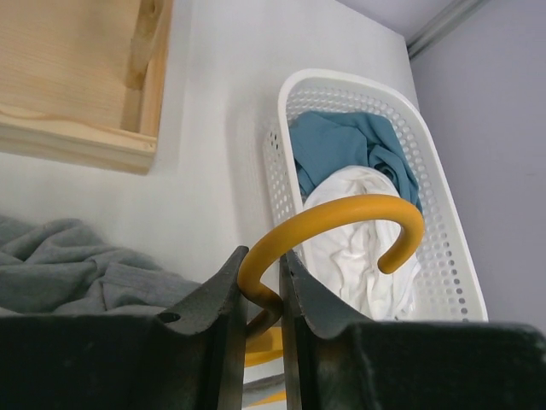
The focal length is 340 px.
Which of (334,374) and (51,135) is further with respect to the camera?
(51,135)

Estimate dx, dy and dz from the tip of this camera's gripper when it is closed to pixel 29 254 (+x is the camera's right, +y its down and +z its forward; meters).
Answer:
(-0.173, 0.014, 0.090)

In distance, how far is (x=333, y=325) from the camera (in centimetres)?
6.9

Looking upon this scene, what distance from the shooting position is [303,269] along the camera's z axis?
0.114 meters

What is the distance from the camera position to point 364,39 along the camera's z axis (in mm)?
603

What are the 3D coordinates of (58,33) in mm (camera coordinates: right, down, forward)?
(-213, -173, 329)

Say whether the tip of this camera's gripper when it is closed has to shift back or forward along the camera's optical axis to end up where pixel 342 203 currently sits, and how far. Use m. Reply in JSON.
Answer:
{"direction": "back", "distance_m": 0.068}

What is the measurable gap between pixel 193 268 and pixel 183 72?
0.758 ft

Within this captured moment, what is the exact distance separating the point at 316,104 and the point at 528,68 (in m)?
0.358

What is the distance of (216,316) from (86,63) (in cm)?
35.5

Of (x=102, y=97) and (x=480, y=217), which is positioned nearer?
(x=102, y=97)

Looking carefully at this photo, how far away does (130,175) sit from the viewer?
0.326 m

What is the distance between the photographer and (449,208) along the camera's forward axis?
422mm

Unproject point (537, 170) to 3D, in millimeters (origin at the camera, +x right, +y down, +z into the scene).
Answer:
(383, -54, 479)

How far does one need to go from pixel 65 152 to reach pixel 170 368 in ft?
0.995

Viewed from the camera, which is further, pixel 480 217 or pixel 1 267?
pixel 480 217

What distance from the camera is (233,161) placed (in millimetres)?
388

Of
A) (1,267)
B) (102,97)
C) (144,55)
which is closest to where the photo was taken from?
(1,267)

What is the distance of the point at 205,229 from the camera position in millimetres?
346

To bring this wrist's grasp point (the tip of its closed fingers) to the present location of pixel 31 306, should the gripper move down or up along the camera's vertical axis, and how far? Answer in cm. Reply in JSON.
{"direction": "down", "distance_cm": 4.9}

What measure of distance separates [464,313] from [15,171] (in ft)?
1.613

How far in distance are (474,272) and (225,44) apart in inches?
16.76

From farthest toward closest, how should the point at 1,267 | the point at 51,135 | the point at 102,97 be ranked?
1. the point at 102,97
2. the point at 51,135
3. the point at 1,267

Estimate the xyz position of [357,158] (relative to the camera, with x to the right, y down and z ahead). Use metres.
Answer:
(0.111, -0.064, 0.436)

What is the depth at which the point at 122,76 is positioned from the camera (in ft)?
1.142

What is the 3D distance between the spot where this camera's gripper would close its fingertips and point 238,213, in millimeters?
224

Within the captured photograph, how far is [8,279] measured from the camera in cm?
21.5
